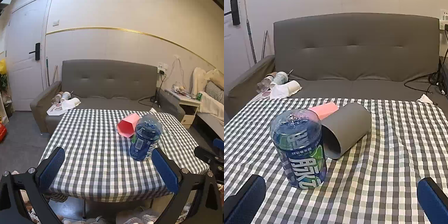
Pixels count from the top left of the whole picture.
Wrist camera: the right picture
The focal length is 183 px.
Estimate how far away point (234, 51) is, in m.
1.37
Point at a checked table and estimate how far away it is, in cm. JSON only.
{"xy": [386, 177], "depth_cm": 28.0}
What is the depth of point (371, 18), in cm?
100.9
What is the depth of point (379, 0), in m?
1.00
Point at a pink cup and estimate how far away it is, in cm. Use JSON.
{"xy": [324, 107], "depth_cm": 37.3}
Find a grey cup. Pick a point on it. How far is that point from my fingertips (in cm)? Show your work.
Where the fingertips would meet: pixel (344, 175), depth ≈ 12.9 cm
Grey cup: pixel (347, 129), depth ≈ 30.3 cm
Forward = object depth - fingertip depth = 30.3 - 12.9 = 17.4 cm
Right of the fingertips ≈ 0.7 cm
Down from the fingertips ≈ -2.9 cm
Total distance = √(forward² + right² + down²) = √(17.4² + 0.7² + (-2.9)²) = 17.7 cm
